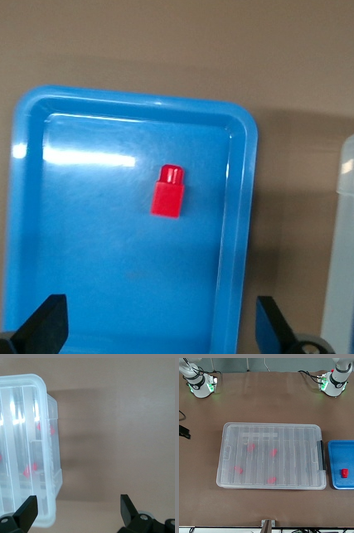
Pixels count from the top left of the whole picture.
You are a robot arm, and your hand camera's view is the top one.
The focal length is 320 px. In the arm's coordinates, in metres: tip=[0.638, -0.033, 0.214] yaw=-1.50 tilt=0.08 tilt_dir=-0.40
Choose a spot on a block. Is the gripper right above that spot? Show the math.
Block: pixel (167, 190)
Going straight down, the gripper lands at: (166, 243)
Gap right in the image ≈ 0.003 m
Gap up in the image ≈ 0.062 m
Image right, in the arm's axes = (cos(yaw), sin(yaw)) = (cos(-1.50), sin(-1.50)) = (0.071, -0.997)
Image up, in the arm's axes = (-sin(yaw), cos(yaw)) = (0.997, 0.071)
Move = gap right × image right + gap up × image up = 0.003 × (0.071, -0.997) + 0.062 × (0.997, 0.071) = (0.062, 0.001) m
New position = tip + move = (0.638, -0.033) + (0.062, 0.001) = (0.700, -0.032) m
Distance to move = √(0.062² + 0.001²) = 0.062 m
Lined up (within 0.02 m)? 0.062 ≥ 0.02, so no
